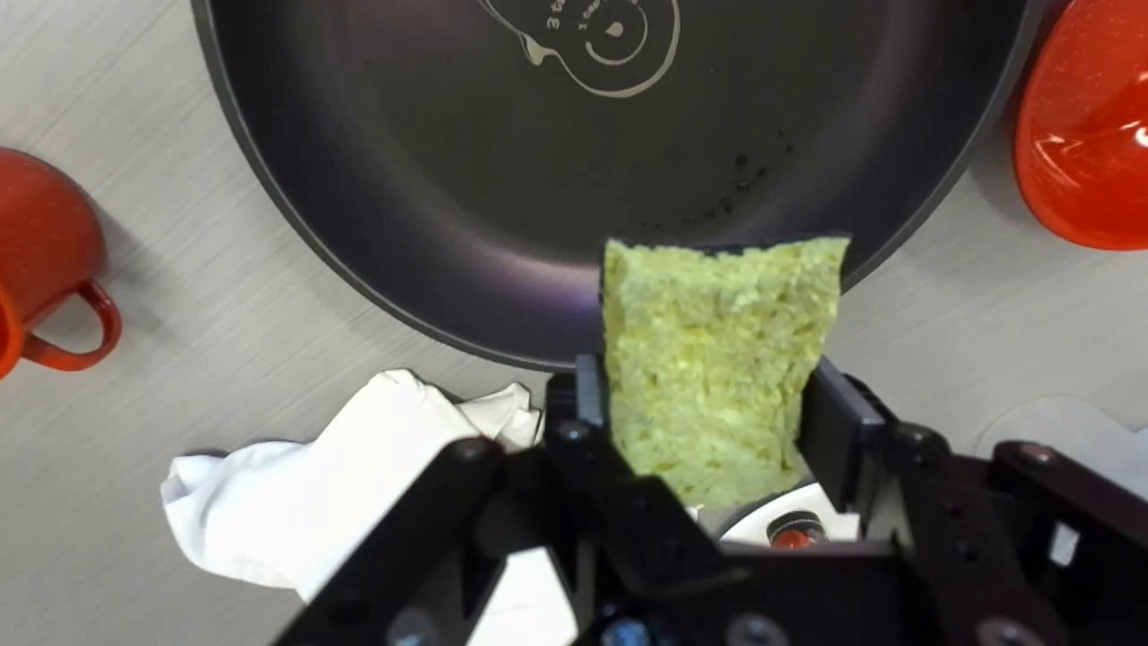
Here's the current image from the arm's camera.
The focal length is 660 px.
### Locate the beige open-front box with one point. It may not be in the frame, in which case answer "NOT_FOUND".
NOT_FOUND

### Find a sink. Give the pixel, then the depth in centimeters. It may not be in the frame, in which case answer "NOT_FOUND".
NOT_FOUND

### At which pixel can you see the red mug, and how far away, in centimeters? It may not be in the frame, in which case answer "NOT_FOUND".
(x=41, y=243), 29.0 centimeters

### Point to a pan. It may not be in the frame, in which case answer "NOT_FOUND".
(x=555, y=157)

